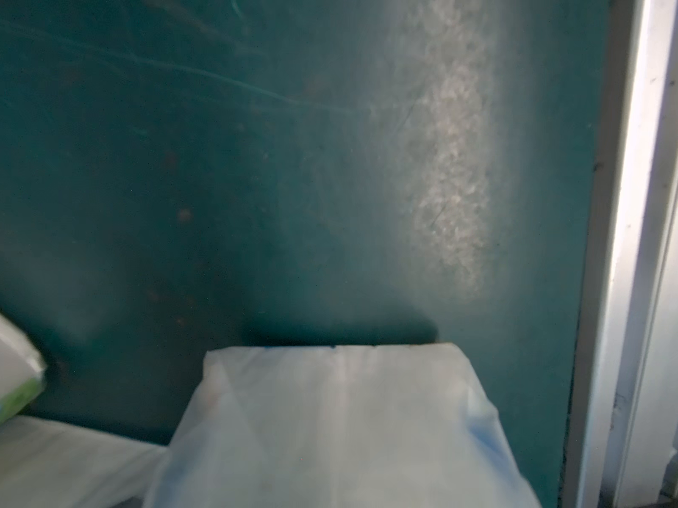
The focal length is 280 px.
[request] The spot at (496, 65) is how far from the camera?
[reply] 8 centimeters
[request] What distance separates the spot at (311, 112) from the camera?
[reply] 9 centimeters
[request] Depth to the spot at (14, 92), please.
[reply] 8 centimeters
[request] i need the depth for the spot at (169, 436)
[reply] 12 centimeters
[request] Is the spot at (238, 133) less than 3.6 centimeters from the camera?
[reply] nope
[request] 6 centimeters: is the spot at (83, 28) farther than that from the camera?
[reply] yep
